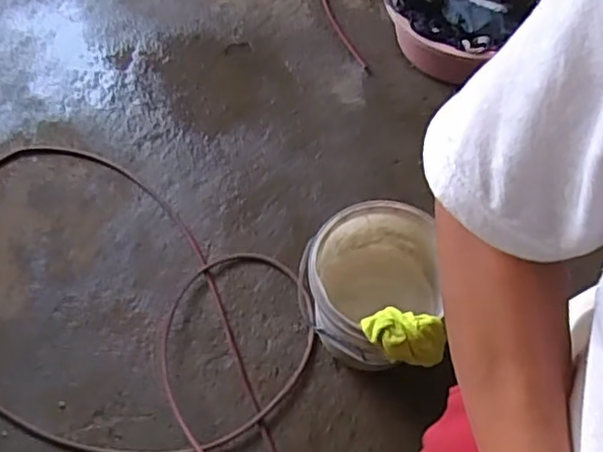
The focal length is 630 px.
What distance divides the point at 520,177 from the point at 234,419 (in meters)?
1.194

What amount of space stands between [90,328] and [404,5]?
1156mm

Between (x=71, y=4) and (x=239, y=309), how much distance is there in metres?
1.132

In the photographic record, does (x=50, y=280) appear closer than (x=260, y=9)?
Yes

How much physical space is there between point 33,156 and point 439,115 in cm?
153.6

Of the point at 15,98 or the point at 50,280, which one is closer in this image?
the point at 50,280

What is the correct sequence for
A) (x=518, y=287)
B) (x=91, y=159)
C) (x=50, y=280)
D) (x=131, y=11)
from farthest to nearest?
1. (x=131, y=11)
2. (x=91, y=159)
3. (x=50, y=280)
4. (x=518, y=287)

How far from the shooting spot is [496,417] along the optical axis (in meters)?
0.390

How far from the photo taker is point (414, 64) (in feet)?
6.036

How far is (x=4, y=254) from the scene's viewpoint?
1578mm

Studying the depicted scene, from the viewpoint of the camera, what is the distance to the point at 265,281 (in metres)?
1.536

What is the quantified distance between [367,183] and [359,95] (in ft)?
1.015

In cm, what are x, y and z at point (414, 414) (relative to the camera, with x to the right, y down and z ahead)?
(25.0, 41.7, 140.5)

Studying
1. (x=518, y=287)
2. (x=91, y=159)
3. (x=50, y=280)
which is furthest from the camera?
(x=91, y=159)

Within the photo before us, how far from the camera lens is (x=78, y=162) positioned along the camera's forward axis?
168.6 cm

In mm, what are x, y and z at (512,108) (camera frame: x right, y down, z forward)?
(97, -54, 296)

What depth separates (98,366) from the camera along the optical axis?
56.72 inches

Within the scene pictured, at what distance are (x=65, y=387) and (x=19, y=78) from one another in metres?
0.937

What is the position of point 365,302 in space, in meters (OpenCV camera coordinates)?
(0.145, 0.174, 1.434)

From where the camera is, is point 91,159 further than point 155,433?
Yes

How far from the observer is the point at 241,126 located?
1.767 metres

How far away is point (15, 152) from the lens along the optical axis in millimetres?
1700

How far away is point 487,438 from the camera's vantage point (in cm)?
39.6
